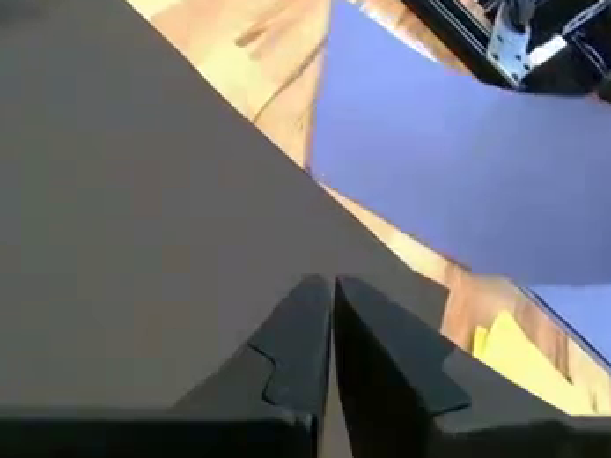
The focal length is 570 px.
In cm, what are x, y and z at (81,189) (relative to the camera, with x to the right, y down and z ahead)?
(-10.2, -1.8, 25.5)

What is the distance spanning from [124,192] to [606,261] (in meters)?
0.35

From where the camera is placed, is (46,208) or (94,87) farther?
(94,87)

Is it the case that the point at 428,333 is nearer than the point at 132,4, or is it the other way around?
the point at 428,333

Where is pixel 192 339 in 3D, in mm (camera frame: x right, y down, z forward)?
(-51, 49, 257)

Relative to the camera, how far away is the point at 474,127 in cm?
49.1

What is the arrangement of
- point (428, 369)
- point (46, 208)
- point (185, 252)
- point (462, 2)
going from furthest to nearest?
point (462, 2), point (185, 252), point (46, 208), point (428, 369)

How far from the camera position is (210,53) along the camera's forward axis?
1.180ft

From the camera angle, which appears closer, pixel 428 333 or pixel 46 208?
pixel 428 333

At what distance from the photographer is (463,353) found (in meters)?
0.07

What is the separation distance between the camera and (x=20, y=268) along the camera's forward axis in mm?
222

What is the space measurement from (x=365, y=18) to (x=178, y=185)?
306 mm

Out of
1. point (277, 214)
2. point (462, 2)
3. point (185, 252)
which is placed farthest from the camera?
point (462, 2)

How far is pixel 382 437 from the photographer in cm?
7.4

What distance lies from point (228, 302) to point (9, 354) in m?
0.10

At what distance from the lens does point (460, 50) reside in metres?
0.60

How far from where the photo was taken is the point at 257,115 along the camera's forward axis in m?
0.36

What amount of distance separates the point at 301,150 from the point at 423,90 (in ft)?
0.61

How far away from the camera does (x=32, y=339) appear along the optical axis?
21.3 cm

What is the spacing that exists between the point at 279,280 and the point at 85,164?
0.376ft

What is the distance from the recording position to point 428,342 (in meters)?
0.08

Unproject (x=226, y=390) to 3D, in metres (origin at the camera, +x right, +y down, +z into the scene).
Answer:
(-0.009, 0.017, 0.062)

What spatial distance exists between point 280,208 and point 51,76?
0.462 ft
